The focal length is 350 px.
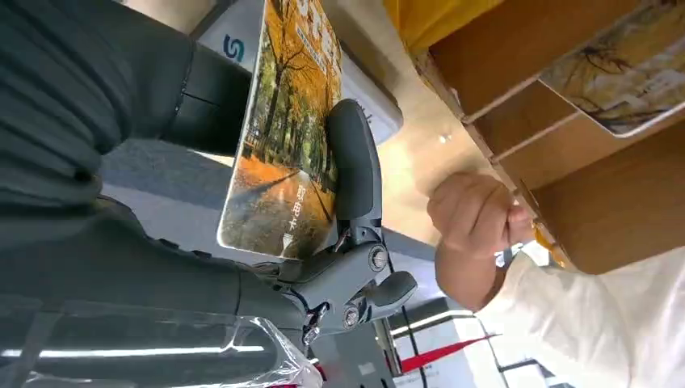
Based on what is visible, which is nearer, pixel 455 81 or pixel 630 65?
pixel 630 65

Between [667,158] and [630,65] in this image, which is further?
[667,158]

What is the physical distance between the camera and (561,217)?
8.57 inches

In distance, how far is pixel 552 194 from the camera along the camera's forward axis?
22.4 centimetres

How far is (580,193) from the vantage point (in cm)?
21.5

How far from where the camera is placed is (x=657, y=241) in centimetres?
18.7

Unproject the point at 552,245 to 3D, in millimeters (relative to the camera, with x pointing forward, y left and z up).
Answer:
(195, -117, -27)

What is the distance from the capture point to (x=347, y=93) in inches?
7.31

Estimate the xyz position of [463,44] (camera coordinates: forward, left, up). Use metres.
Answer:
(0.155, -0.053, 0.067)

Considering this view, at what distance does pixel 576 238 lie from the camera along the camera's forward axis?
21.0 centimetres

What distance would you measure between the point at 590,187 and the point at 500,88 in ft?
0.40

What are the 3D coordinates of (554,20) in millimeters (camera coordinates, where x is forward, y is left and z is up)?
(131, -80, 67)

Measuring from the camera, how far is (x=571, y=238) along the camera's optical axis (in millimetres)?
211

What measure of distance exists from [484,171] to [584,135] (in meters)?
0.16

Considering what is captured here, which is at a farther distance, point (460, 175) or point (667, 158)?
point (460, 175)

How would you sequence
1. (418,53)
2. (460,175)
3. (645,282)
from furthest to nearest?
1. (645,282)
2. (460,175)
3. (418,53)

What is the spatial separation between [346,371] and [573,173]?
0.95 metres

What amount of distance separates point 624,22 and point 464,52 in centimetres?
5.5

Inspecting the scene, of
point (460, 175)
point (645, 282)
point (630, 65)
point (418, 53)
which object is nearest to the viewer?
point (630, 65)

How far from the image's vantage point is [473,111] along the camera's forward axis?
0.14 metres

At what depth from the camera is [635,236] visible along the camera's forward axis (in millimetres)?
194

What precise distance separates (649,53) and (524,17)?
0.167 ft

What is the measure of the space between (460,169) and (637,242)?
0.557 feet
